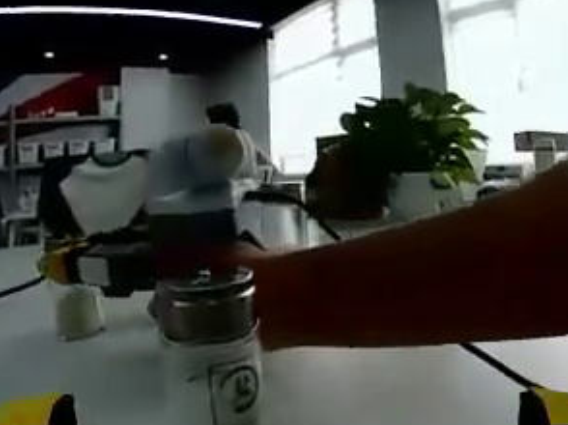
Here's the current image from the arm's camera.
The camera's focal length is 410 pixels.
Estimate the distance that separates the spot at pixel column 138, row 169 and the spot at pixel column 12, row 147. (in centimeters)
389.6 cm.
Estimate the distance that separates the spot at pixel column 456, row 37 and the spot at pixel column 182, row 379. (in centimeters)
296.6 cm.
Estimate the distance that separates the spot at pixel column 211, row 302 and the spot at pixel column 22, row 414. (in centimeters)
8.6 cm.
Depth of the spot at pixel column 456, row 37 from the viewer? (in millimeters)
2499 mm.
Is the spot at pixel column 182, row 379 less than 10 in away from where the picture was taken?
Yep.
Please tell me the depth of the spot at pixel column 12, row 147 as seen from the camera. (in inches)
154.6 in.
